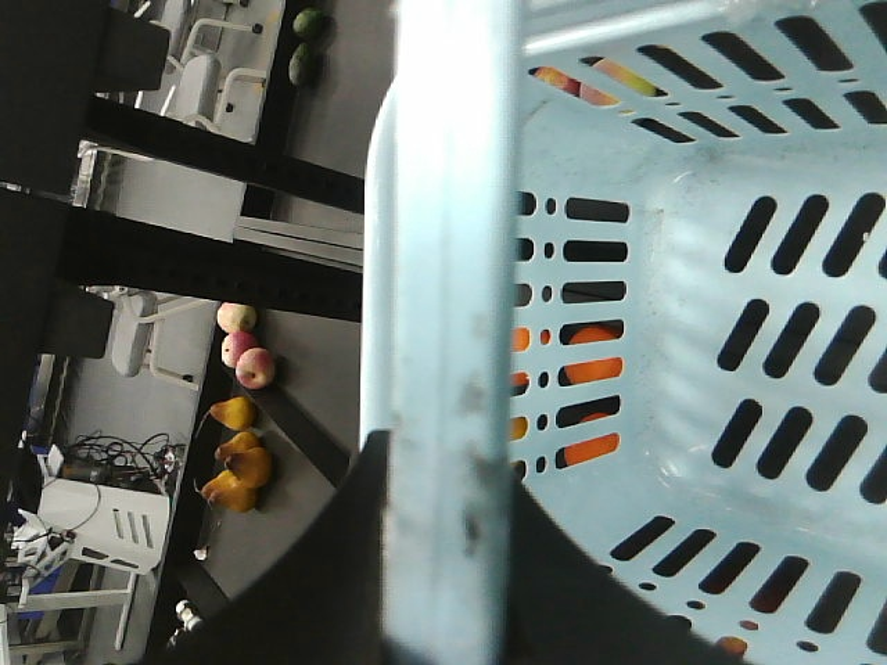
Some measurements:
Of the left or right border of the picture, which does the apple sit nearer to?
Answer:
Left
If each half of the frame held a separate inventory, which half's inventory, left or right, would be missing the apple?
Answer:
Right
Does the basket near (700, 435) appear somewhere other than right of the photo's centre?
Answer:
No
